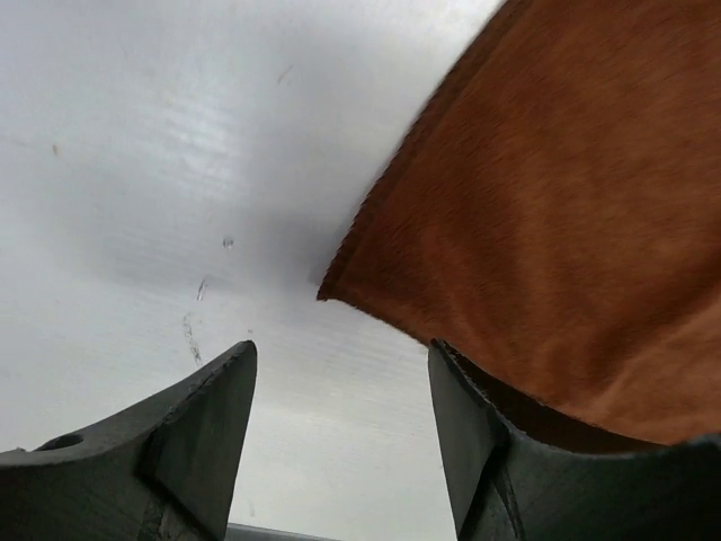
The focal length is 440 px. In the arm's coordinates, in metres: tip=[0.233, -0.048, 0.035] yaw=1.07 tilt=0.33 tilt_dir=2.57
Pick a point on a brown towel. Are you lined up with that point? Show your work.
Brown towel: at (536, 230)
Spot straight below the gripper: (344, 300)
Error right in the image ≈ 0.072 m
Error up in the image ≈ 0.029 m
Image right, in the arm's axes = (cos(yaw), sin(yaw)) = (cos(1.07), sin(1.07)) = (0.480, 0.877)
Image up, in the arm's axes = (-sin(yaw), cos(yaw)) = (-0.877, 0.480)
Move = error right × image right + error up × image up = 0.072 × (0.480, 0.877) + 0.029 × (-0.877, 0.480) = (0.009, 0.077) m
Target = tip + move = (0.233, -0.048) + (0.009, 0.077) = (0.242, 0.029) m
Distance to move = √(0.009² + 0.077²) = 0.078 m
Lined up (within 0.02 m)? 0.078 ≥ 0.02, so no
